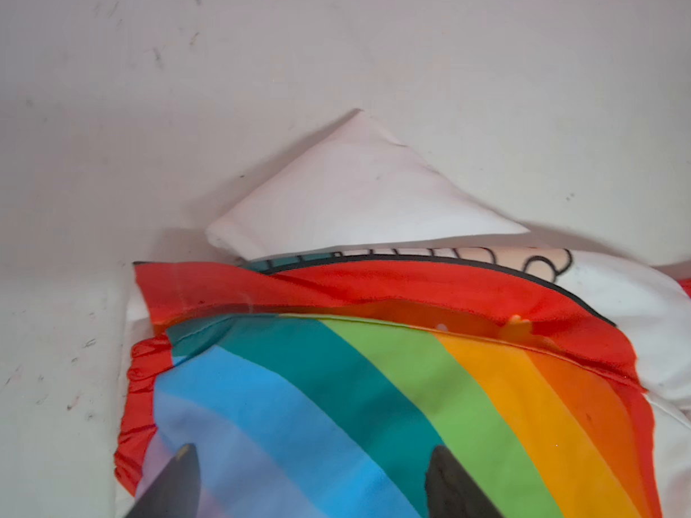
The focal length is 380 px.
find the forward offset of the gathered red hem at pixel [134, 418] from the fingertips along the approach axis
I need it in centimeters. The gathered red hem at pixel [134, 418]: 8.0cm.
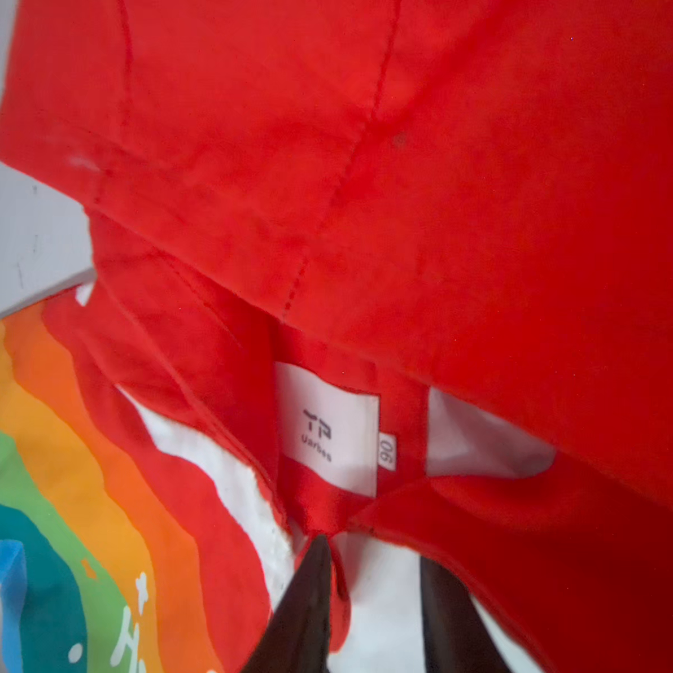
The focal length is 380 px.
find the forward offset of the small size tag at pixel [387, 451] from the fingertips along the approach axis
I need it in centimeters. The small size tag at pixel [387, 451]: 2.0cm.
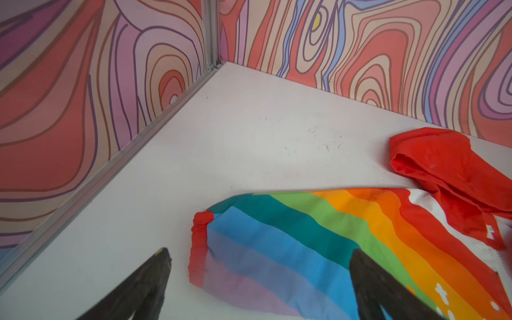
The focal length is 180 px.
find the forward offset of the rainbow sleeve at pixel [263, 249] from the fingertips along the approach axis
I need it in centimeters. The rainbow sleeve at pixel [263, 249]: 8.8cm.
